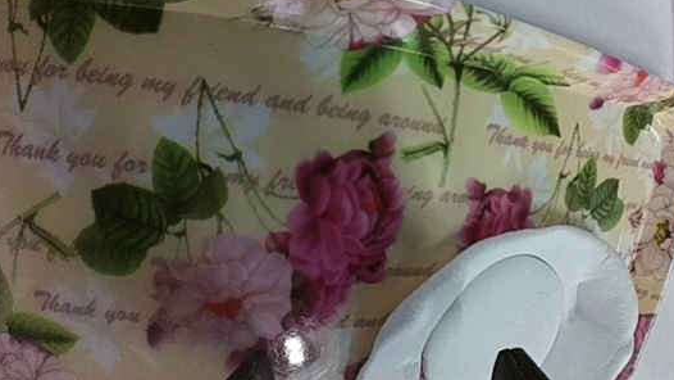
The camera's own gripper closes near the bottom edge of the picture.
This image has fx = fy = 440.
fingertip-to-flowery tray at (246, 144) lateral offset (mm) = left 31
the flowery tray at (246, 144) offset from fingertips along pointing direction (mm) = 17
